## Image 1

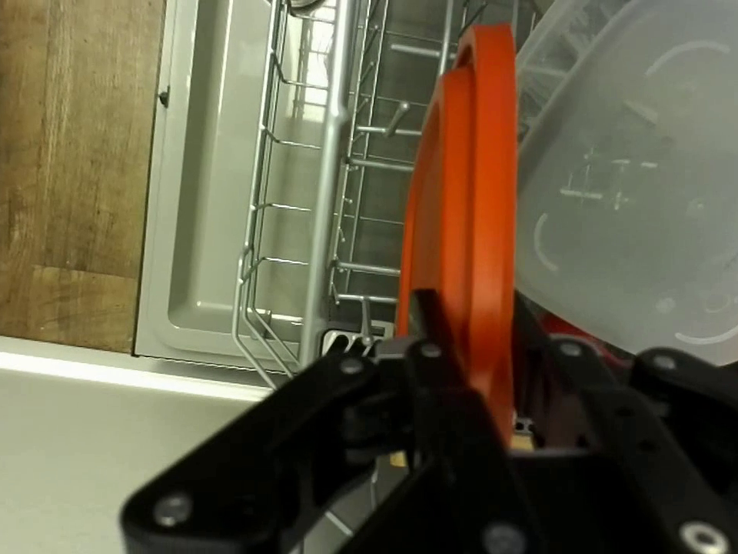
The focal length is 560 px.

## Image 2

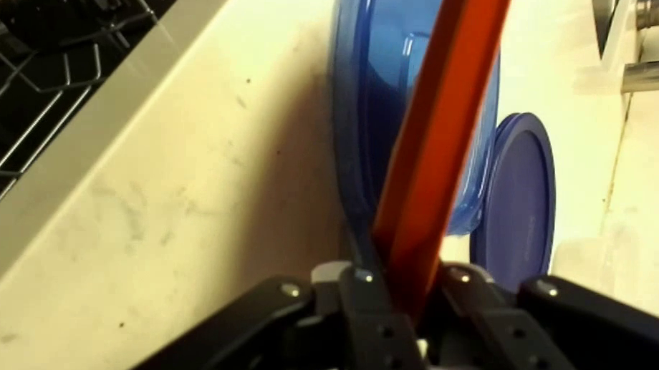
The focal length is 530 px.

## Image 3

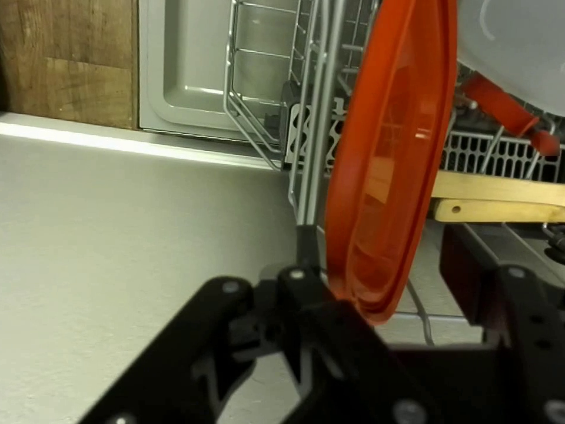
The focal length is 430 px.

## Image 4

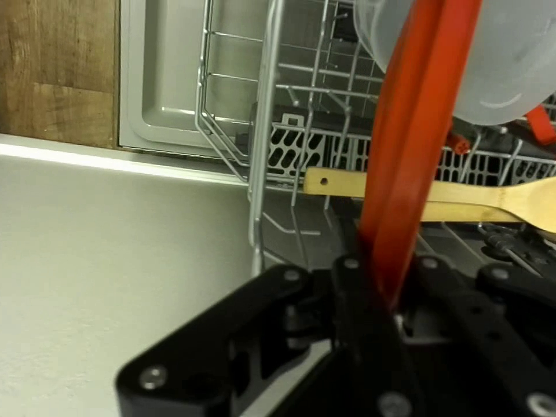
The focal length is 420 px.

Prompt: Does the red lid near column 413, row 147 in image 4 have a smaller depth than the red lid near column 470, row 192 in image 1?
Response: Yes

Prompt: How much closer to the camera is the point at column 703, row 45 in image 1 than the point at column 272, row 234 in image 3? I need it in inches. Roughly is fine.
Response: 15 inches

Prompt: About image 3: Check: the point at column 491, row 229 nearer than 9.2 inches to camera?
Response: No

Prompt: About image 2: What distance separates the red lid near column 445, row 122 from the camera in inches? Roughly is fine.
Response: 5 inches

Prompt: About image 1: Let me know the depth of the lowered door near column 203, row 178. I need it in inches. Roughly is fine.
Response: 25 inches

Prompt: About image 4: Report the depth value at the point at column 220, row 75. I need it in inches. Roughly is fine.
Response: 26 inches

